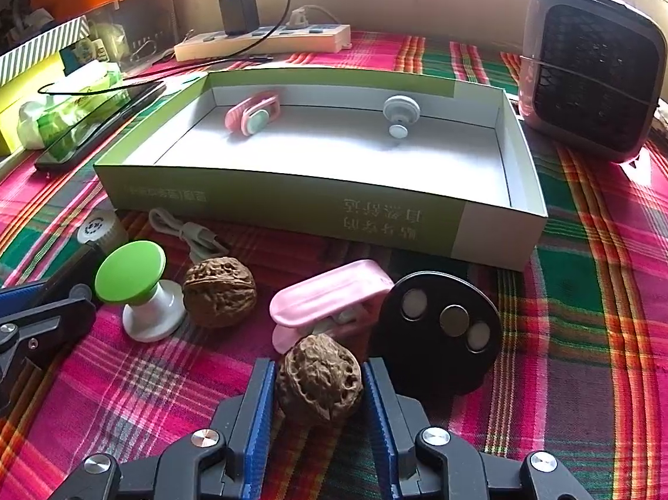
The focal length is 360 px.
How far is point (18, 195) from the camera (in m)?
0.26
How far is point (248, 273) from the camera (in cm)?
14.4
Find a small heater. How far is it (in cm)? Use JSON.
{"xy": [590, 108], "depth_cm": 18.8}
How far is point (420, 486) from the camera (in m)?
0.07
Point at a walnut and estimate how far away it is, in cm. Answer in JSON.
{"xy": [319, 383], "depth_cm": 10.5}
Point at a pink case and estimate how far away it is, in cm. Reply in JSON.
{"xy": [352, 290], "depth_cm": 12.8}
